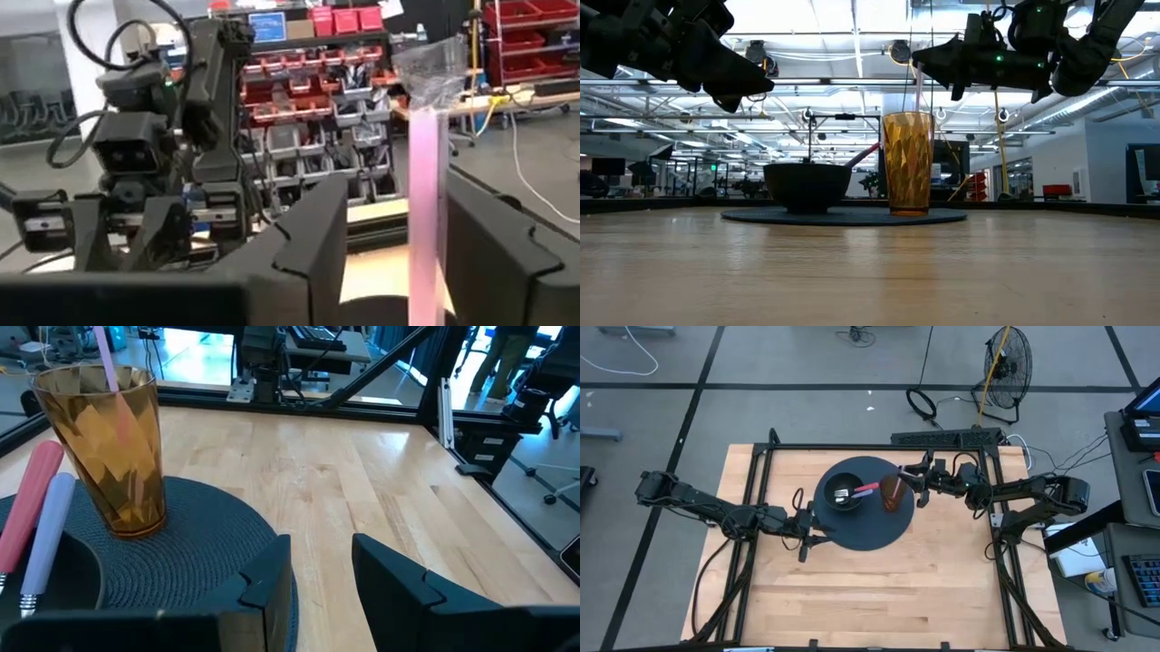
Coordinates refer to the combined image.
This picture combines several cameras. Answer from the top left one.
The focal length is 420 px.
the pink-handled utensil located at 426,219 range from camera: 4 inches
